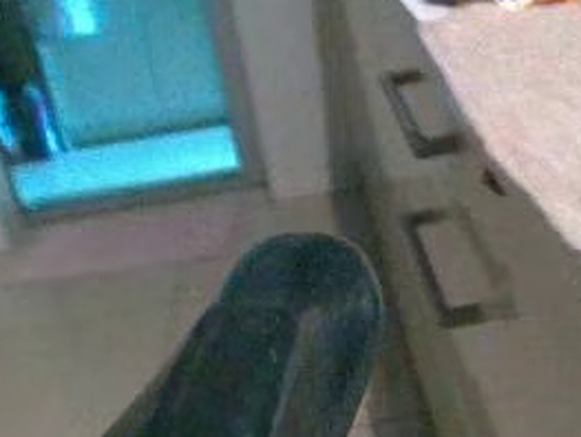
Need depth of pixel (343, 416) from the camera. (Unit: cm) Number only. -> 9.7
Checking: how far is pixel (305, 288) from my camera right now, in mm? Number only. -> 88
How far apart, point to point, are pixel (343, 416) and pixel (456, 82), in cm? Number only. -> 32.9
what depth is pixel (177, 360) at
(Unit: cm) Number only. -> 7.7
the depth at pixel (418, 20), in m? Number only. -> 0.518
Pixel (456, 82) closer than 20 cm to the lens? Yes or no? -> no
